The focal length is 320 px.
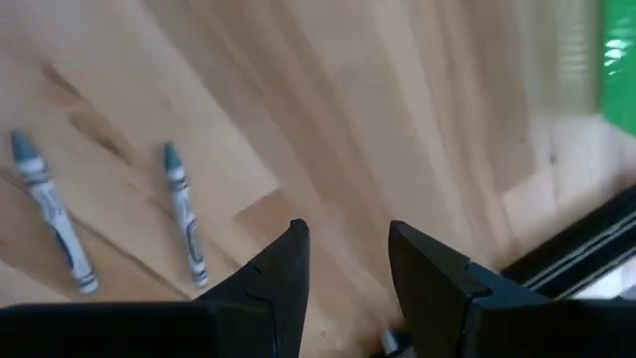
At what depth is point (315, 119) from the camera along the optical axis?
17.3cm

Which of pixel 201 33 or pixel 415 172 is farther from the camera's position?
pixel 415 172

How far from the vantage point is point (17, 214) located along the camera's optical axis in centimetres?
15.0

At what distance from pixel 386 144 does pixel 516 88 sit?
9.3 cm

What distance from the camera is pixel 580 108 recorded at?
0.751 feet

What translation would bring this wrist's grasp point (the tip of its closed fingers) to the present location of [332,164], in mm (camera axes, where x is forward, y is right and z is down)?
(80, -6, -27)

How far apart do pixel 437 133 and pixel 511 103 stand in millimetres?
55

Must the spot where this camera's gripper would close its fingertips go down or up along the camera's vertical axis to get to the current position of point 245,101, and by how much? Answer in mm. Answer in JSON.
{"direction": "up", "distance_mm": 56}

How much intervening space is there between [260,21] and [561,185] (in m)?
0.27

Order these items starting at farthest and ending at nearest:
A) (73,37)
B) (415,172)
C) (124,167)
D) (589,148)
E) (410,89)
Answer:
(589,148) → (415,172) → (410,89) → (124,167) → (73,37)

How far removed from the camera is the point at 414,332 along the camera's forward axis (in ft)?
0.28

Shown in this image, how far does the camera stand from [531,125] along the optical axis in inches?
8.74

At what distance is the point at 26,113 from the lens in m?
0.13

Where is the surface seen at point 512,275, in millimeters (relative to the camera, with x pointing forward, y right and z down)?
(288, 170, 87)

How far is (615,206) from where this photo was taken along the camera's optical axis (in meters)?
0.29

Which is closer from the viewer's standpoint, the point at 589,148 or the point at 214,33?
the point at 214,33

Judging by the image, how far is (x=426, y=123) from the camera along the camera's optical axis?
19.5 centimetres

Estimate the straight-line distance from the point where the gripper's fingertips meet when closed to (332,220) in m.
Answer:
0.10

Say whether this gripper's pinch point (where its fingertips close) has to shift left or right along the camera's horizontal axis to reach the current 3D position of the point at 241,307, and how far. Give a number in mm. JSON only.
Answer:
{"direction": "left", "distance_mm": 21}

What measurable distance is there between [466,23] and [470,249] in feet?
0.57

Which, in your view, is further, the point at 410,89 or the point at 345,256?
the point at 345,256

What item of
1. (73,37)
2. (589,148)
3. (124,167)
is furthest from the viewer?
(589,148)

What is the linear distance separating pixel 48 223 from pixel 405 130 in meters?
0.19

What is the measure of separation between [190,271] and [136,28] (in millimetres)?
133

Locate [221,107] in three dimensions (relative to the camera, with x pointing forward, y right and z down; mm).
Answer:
(156, -50, -35)

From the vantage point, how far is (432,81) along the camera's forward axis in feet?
0.60

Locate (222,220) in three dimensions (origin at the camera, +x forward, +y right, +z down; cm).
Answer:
(18.4, -5.8, 2.3)
